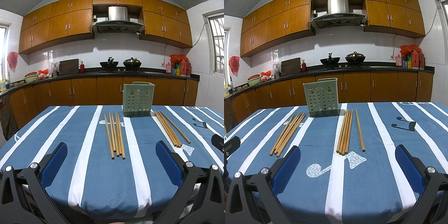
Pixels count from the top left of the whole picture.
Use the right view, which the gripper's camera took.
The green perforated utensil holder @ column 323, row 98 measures 131 mm across.
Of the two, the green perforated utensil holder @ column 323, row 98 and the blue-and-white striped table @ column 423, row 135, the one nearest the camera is the blue-and-white striped table.
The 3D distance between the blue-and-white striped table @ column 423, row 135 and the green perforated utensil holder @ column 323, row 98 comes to 387 mm.
